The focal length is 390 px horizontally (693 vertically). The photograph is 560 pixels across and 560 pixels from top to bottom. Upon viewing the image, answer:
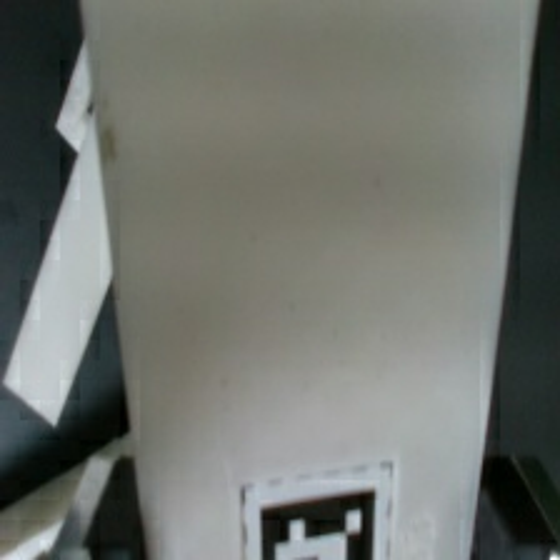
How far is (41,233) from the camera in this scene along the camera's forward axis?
21.6 cm

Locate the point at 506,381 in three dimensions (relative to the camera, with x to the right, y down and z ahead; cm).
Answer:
(15.7, 4.2, 28.0)

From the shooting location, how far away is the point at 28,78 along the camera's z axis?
0.201 meters

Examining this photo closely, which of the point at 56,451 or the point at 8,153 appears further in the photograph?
the point at 56,451

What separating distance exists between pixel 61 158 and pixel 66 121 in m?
0.013

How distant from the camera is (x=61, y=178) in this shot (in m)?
0.212

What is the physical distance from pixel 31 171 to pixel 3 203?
1.8 centimetres

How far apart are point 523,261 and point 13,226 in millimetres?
309

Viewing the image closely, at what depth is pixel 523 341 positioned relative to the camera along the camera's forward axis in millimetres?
276

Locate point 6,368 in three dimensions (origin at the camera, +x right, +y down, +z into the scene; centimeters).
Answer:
(-15.8, 3.0, 22.5)

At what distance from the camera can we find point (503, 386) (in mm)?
281

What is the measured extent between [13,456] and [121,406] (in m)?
0.065

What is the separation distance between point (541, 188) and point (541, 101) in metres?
0.032

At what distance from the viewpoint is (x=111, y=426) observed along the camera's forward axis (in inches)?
9.57

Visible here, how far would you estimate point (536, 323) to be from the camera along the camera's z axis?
10.81 inches

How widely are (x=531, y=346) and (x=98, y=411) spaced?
28.8 cm

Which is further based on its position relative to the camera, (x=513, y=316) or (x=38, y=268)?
(x=513, y=316)

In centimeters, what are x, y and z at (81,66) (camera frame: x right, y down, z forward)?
(-10.4, -6.0, 20.2)

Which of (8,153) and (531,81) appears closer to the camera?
(8,153)

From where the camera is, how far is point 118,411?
0.242m

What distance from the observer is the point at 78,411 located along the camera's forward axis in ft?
0.781
